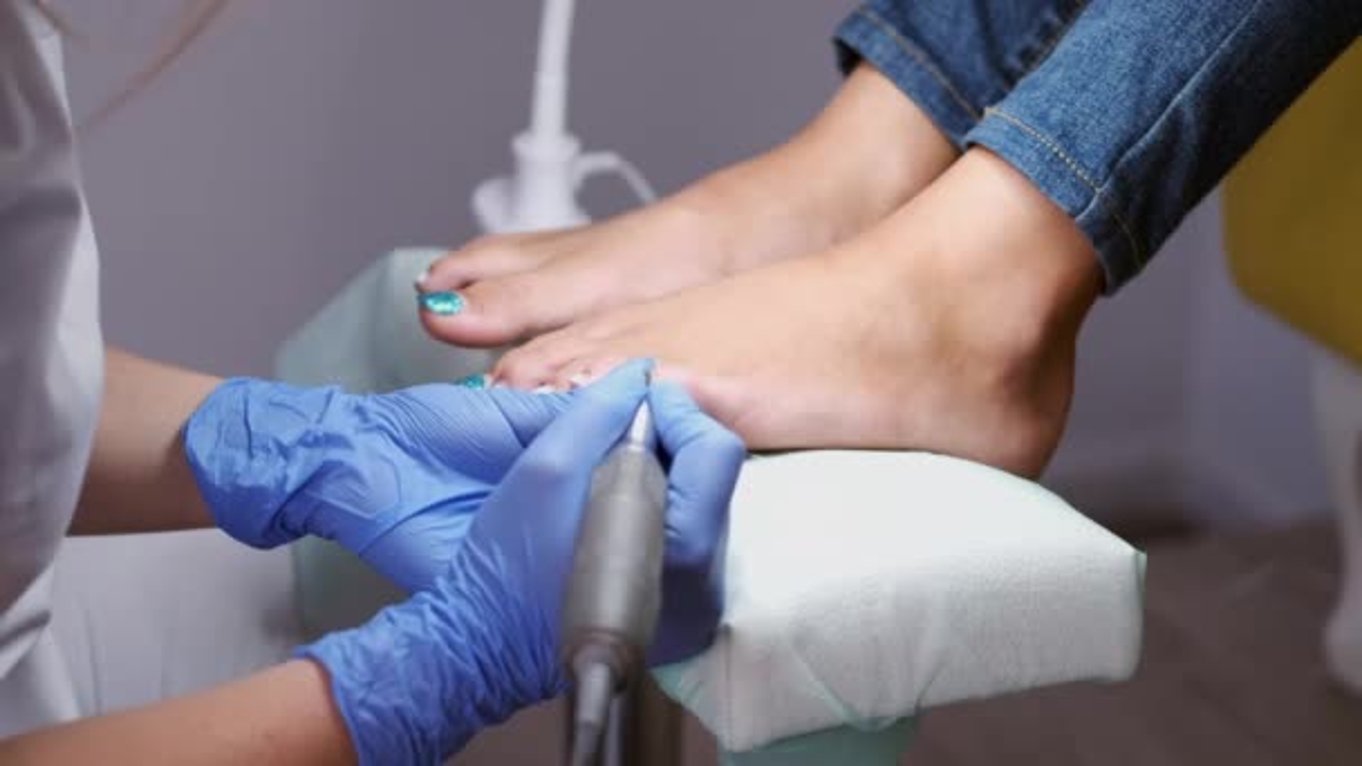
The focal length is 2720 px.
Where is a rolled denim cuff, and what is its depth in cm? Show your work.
Location: (1067, 191)
Endpoints: (989, 108), (1141, 267)
Size in the image = sqrt((1141 - 989)^2 + (267 - 108)^2) = 220 px
Physical size ≈ 8.3 cm
Distance from the camera = focal length * physical size / size in the image = 2720 * 8.3 / 220 = 102.6 cm
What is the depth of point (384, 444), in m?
0.981
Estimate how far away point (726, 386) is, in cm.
102.9
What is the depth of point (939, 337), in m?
1.061
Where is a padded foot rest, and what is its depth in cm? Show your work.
Location: (903, 596)
Endpoints: (657, 673), (1141, 565)
Size in the image = sqrt((1141 - 657)^2 + (673 - 565)^2) = 496 px
Physical size ≈ 16.3 cm
Distance from the camera = focal length * physical size / size in the image = 2720 * 16.3 / 496 = 89.4 cm
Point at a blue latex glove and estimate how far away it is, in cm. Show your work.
Location: (359, 464)
Endpoints: (193, 469), (565, 406)
Size in the image = sqrt((565 - 193)^2 + (469 - 406)^2) = 377 px
Physical size ≈ 13.6 cm
Distance from the camera = focal length * physical size / size in the image = 2720 * 13.6 / 377 = 98.1 cm
